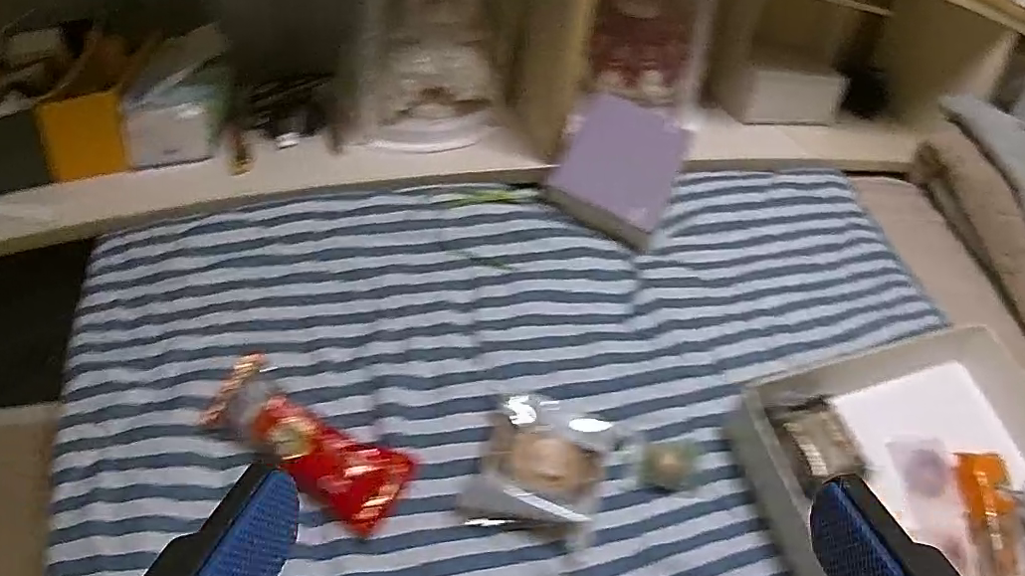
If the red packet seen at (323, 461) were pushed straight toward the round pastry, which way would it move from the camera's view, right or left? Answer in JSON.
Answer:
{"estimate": "right"}
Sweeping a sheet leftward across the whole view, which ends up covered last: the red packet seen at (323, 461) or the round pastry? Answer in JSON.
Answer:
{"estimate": "the red packet"}
